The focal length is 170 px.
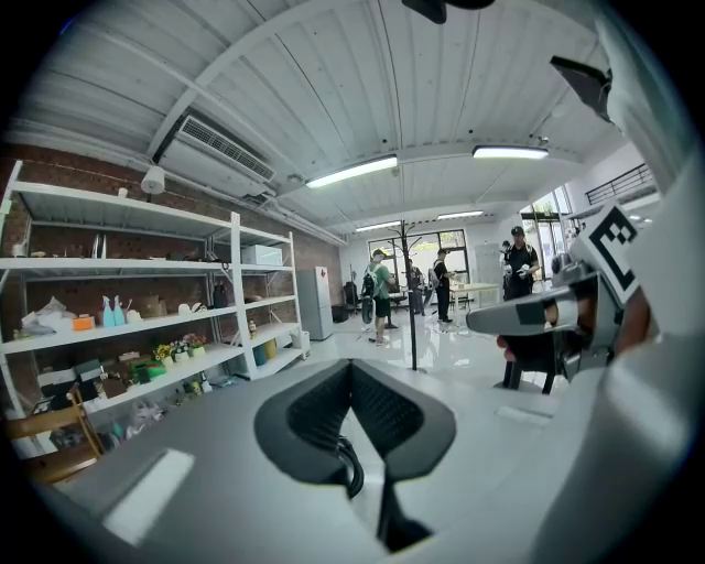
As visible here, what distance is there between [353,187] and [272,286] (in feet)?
7.44

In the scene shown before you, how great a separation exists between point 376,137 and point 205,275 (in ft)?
8.50

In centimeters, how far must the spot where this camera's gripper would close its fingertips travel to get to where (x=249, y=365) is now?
181.2

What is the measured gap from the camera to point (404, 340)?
8.833 ft

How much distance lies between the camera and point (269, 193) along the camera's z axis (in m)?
2.19

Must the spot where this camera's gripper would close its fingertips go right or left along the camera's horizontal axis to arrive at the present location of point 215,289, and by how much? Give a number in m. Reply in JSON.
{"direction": "left", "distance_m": 1.242}

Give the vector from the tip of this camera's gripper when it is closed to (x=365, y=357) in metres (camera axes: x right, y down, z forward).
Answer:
(0.178, 0.999, 2.161)

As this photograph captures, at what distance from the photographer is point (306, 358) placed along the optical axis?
2384mm

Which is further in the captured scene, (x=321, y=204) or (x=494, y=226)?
(x=494, y=226)

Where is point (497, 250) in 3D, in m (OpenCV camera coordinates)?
(4.530, -1.050, 4.194)

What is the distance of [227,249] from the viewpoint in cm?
187.6

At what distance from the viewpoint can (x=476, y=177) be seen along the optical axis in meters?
2.45

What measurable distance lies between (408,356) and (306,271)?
7.466ft

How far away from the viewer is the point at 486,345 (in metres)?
1.92

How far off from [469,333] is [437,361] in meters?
1.19

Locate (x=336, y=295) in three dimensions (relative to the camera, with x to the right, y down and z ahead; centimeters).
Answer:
(-50.5, 37.7, 535.3)

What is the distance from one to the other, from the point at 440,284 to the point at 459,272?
2.46 m

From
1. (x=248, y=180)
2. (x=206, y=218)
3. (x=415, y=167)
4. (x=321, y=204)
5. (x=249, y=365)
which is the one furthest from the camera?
(x=321, y=204)

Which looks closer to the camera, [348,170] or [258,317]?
[348,170]

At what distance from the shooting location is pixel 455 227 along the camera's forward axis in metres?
4.86

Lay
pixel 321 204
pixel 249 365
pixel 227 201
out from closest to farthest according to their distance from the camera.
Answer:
pixel 249 365 → pixel 227 201 → pixel 321 204

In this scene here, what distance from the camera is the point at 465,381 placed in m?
1.32

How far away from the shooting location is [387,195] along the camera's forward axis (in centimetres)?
320.1

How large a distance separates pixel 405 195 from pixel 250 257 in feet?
10.39

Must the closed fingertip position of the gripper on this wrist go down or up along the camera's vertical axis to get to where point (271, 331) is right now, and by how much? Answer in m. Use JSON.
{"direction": "down", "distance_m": 0.548}

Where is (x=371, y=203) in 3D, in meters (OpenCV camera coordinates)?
(0.439, -1.816, 3.504)

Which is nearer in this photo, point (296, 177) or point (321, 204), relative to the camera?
point (296, 177)
